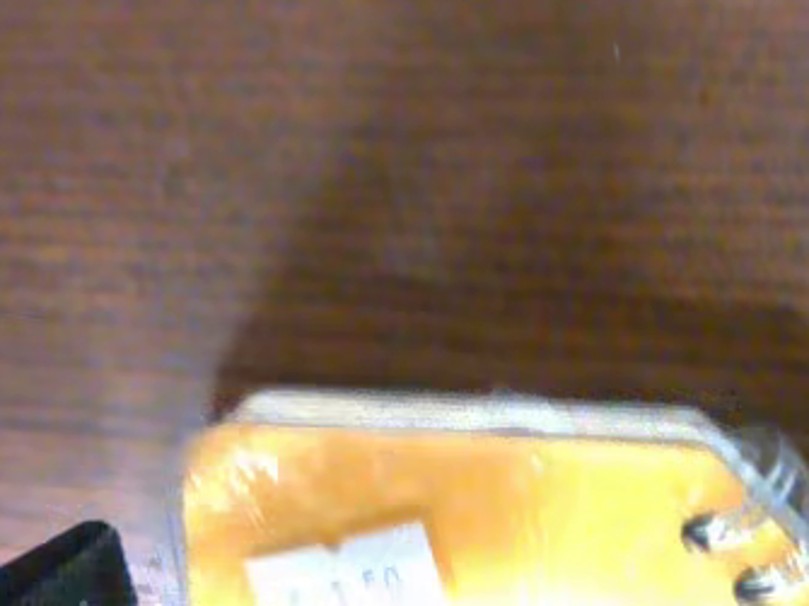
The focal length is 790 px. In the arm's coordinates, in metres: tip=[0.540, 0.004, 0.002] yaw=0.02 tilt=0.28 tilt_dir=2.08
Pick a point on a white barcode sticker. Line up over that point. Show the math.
White barcode sticker: pixel (373, 575)
Going straight down, the gripper lands at: (505, 561)
Error right in the image: about -0.013 m
Error up in the image: about 0.004 m
Image right, in the arm's axes = (cos(yaw), sin(yaw)) = (cos(0.02), sin(0.02)) = (1.000, 0.020)
Image up, in the arm's axes = (-sin(yaw), cos(yaw)) = (-0.020, 1.000)
Move = error right * image right + error up * image up = -0.013 * (1.000, 0.020) + 0.004 * (-0.020, 1.000) = (-0.013, 0.004) m
New position = tip + move = (0.540, 0.004) + (-0.013, 0.004) = (0.527, 0.008) m
Distance to move = sqrt((-0.013)^2 + 0.004^2) = 0.014 m
Lined up to begin with (within 0.02 m)? 0.014 < 0.02, so yes
